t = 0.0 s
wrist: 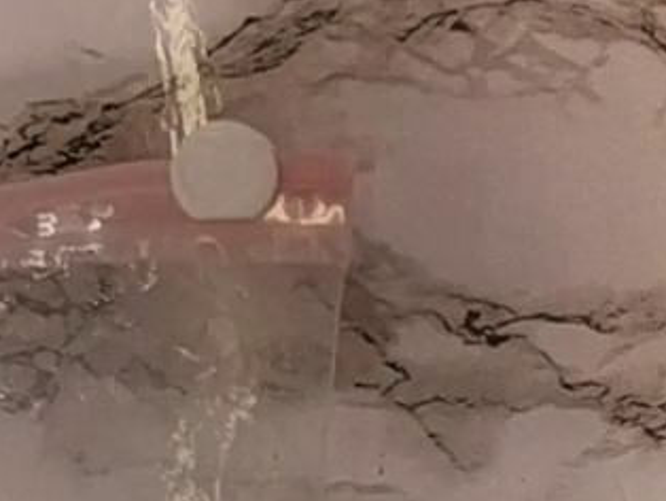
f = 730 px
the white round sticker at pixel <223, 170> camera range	13.0 cm
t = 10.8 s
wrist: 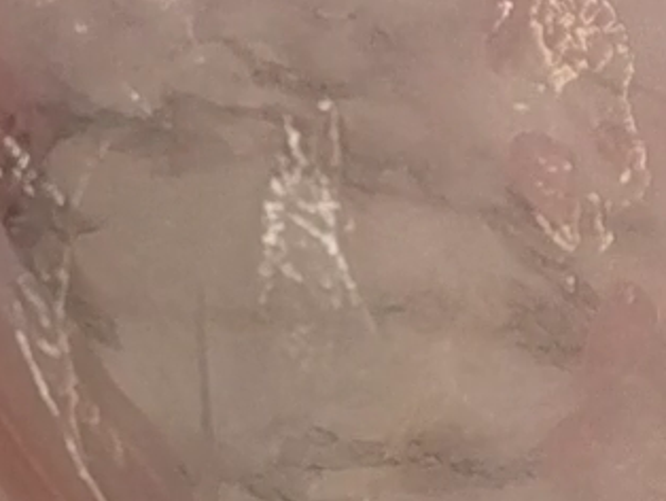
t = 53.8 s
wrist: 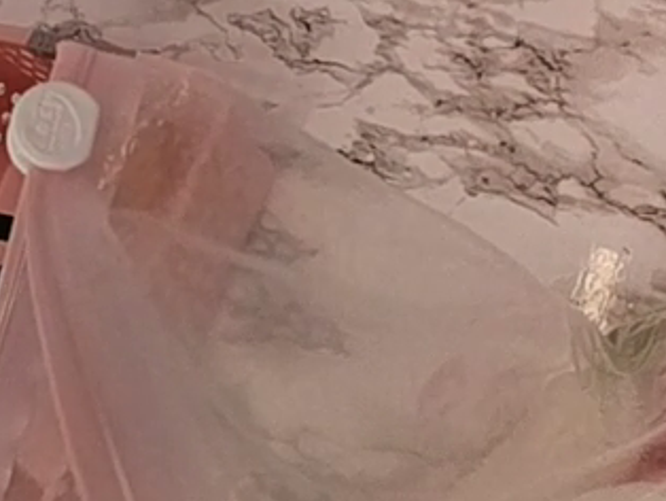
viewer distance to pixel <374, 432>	32.3 cm
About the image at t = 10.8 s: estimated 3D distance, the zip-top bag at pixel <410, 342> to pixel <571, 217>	8.5 cm
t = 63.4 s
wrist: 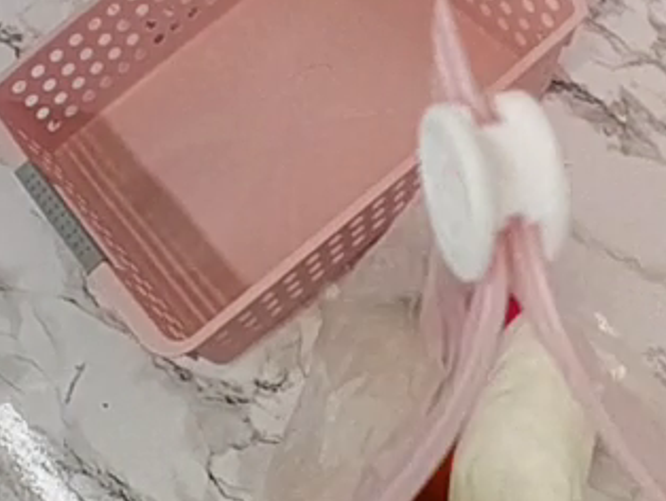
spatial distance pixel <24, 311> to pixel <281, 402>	17.5 cm
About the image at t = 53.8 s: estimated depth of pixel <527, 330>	33.4 cm
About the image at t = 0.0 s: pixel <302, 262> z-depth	13.6 cm
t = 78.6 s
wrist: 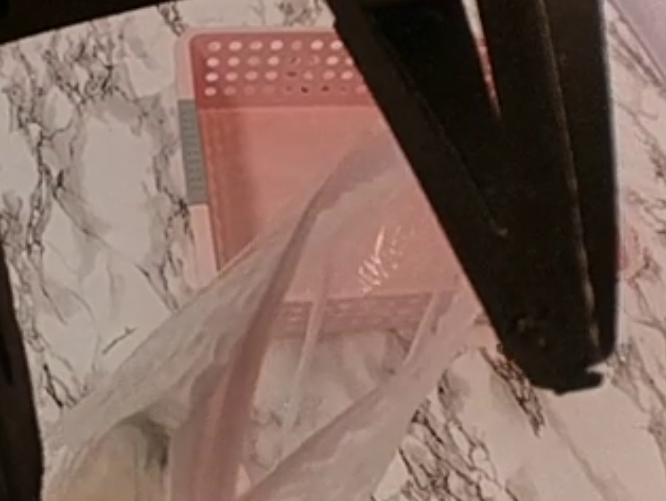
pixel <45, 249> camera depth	47.4 cm
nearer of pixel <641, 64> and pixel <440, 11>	Pixel <440, 11>
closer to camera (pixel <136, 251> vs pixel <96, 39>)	Pixel <136, 251>
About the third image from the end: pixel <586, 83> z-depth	36.1 cm
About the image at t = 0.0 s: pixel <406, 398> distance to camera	13.7 cm
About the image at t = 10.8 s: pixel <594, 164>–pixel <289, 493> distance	18.4 cm
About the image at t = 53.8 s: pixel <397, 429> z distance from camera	32.0 cm
